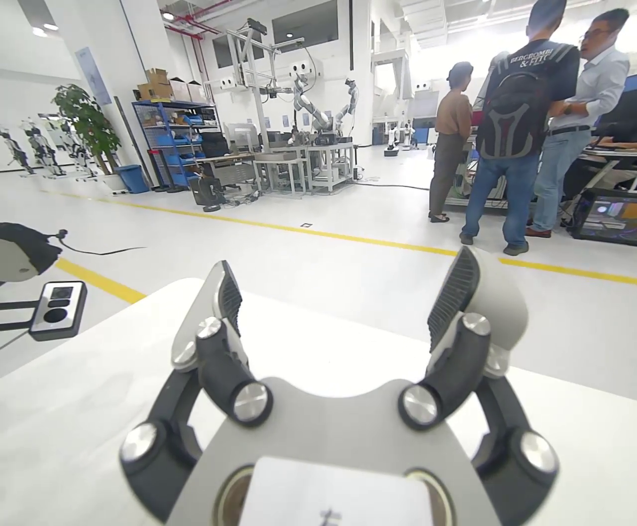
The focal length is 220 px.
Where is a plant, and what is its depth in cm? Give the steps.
Pixel: (76, 104)
Opposite edges: (78, 134), (104, 115)
Span in the image = √((104 - 78)² + (134 - 115)²) = 32 px
True span ≈ 52.5 cm
Distance = focal length · true span / span in the image = 220 · 52.5 / 32 = 360.9 cm
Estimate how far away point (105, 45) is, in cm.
343.2
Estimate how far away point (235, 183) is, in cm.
393.7
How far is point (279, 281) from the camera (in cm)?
177.9
